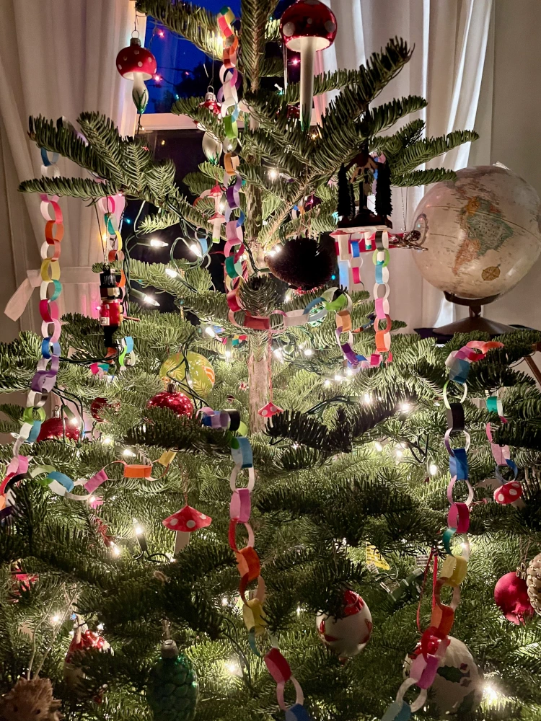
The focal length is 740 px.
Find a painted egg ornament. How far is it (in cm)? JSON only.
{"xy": [453, 682], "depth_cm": 78.3}
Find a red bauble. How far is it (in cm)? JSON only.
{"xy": [513, 598], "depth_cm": 88.2}
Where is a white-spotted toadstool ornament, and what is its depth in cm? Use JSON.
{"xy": [137, 71], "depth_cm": 105.1}
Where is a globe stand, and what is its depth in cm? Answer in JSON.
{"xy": [472, 318], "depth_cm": 173.9}
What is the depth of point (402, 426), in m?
0.95
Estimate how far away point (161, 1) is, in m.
0.96
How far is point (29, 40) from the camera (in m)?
1.76
